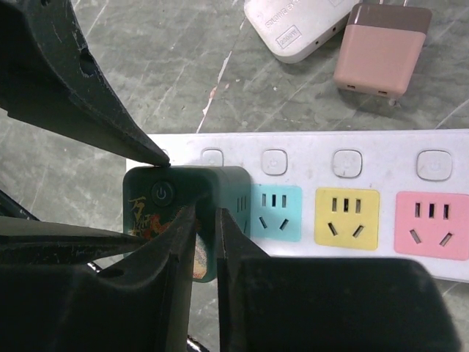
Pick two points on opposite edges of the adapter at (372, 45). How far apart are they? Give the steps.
Actual size ≈ 4.0 cm
Edges: (344, 38), (417, 57)
Size in pixels = √((417 − 344)² + (57 − 38)²) = 75 px
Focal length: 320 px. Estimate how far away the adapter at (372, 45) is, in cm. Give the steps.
Distance from the camera = focal length × actual size ÷ size in pixels = 320 × 4.0 ÷ 75 = 17.1 cm
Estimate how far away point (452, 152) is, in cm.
16.0
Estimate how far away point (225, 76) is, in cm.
23.8
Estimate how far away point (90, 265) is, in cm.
29.3
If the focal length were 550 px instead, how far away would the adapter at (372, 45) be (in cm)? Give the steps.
Distance from the camera = focal length × actual size ÷ size in pixels = 550 × 4.0 ÷ 75 = 29.3 cm
